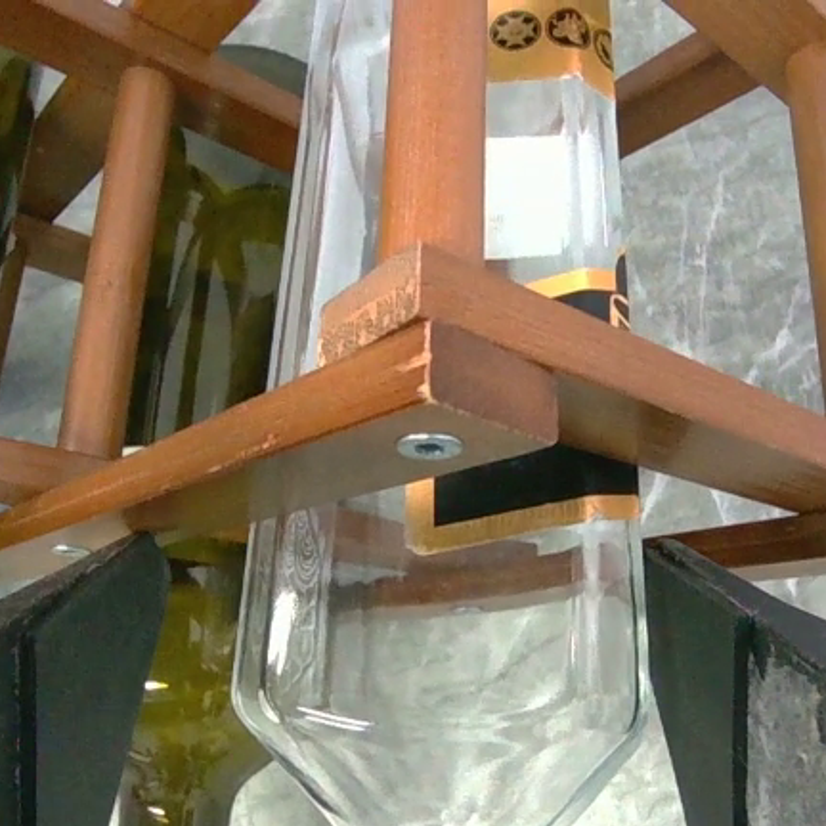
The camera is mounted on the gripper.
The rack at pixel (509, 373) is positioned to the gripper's right.
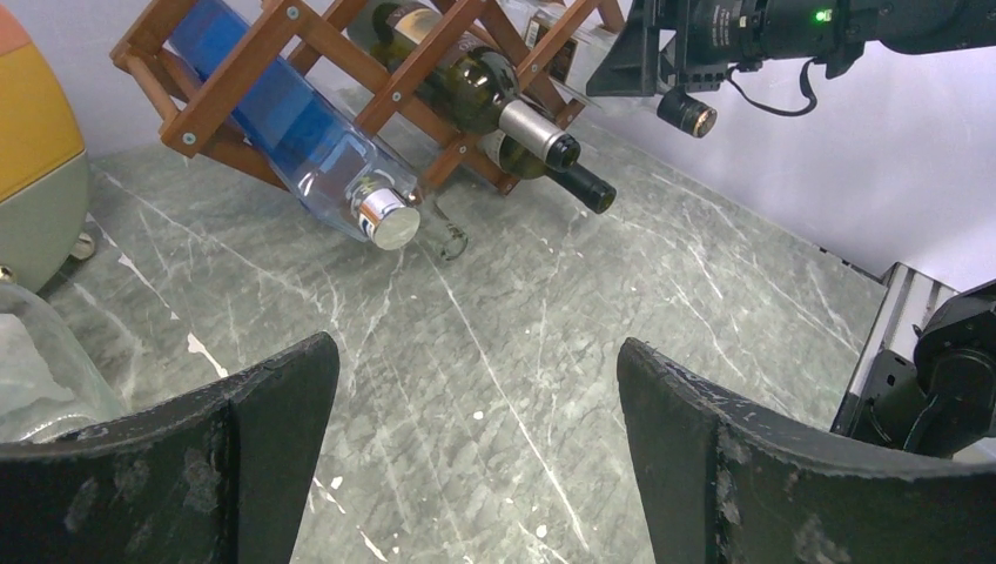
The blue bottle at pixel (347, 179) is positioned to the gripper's left.
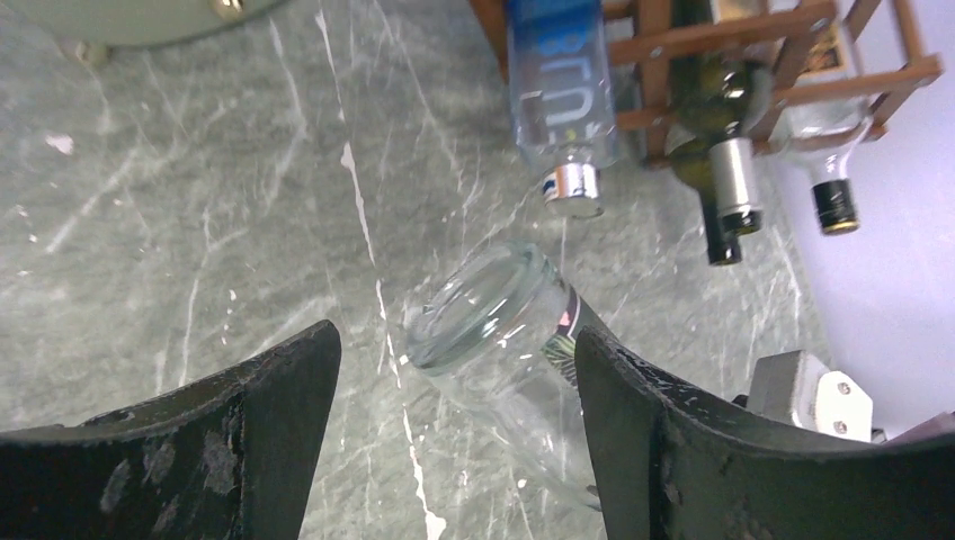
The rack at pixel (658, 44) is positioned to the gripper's right.
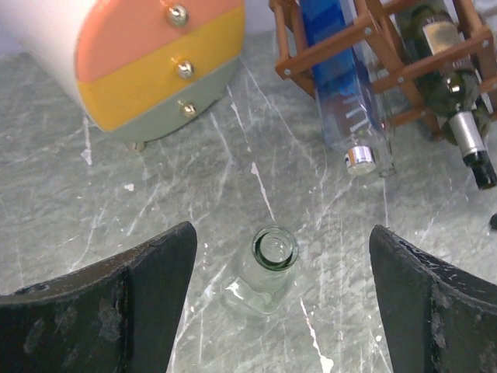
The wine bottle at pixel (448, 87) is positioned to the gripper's right.
